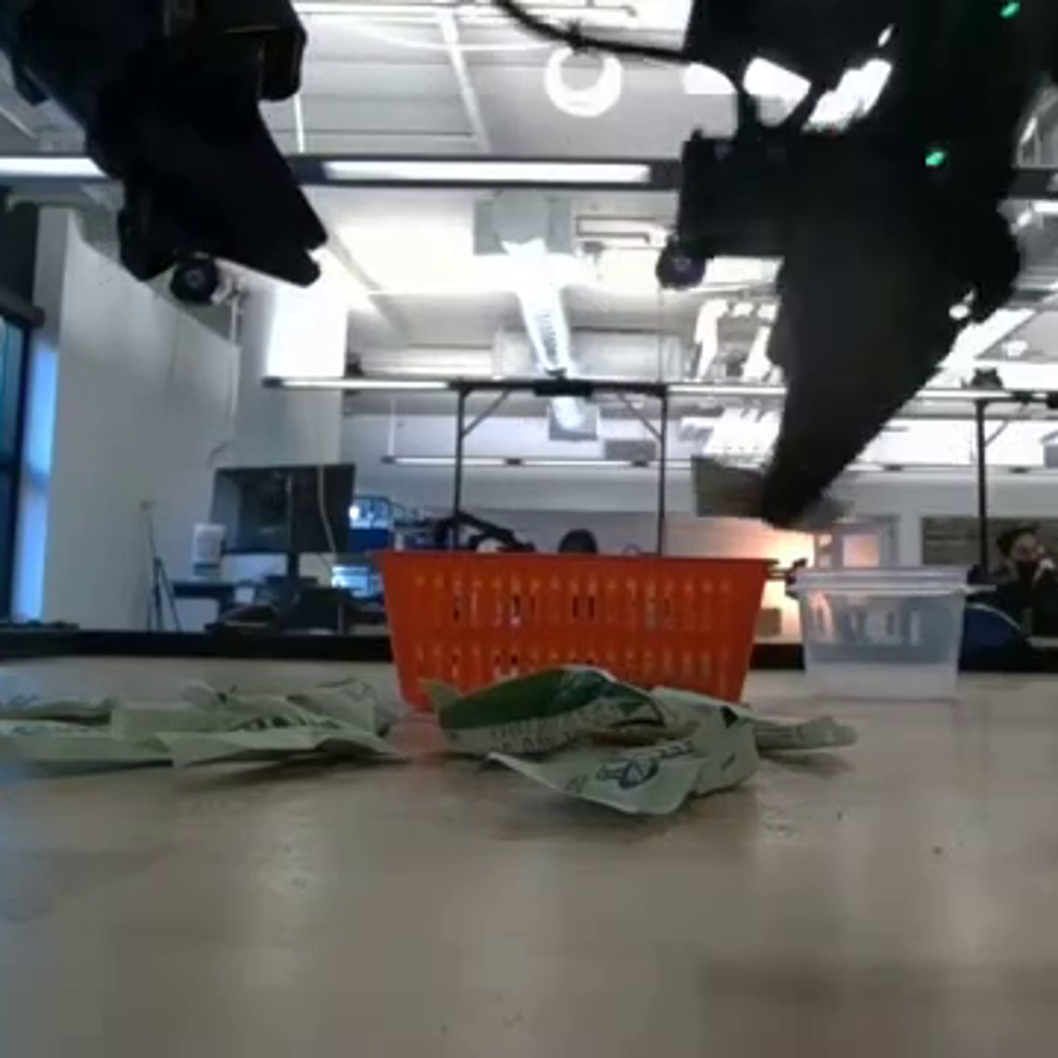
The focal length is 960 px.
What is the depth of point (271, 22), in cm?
42.7
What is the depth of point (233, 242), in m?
0.43
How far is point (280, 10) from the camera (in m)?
0.43
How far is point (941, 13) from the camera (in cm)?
34.0
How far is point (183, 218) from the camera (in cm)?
42.5
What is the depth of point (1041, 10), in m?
0.34
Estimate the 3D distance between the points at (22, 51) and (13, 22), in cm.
1.4
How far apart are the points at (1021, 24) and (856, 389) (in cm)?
13.7
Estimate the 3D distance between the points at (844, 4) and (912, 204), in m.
0.11
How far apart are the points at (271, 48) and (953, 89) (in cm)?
30.6
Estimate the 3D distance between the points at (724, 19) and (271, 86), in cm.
23.8
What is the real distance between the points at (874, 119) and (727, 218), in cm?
6.2
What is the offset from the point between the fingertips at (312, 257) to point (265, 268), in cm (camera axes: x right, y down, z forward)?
-2.4, 0.2, 1.1
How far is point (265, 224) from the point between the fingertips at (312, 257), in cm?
3.7
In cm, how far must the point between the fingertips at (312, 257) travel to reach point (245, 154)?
4.8
